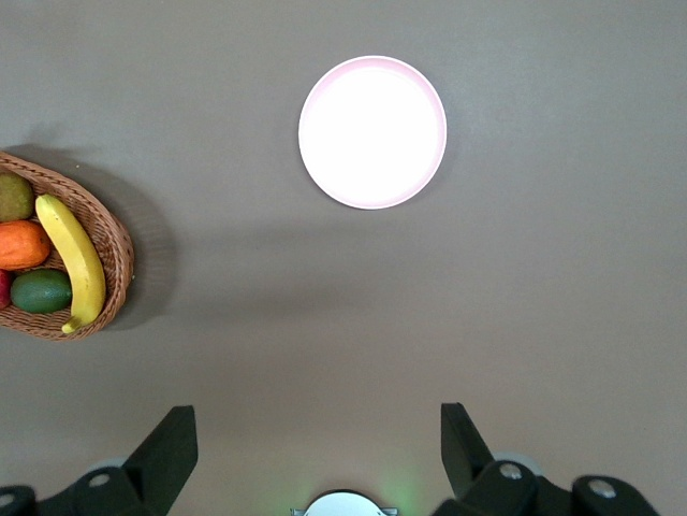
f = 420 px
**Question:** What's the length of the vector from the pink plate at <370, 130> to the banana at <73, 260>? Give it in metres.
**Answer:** 0.456

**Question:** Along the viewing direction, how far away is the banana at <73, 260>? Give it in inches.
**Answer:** 23.0

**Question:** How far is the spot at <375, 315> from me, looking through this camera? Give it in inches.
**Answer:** 25.0

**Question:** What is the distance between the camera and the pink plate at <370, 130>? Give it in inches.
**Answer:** 22.2

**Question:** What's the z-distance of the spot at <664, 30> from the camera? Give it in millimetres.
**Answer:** 524

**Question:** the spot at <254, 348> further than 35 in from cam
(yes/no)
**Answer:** No

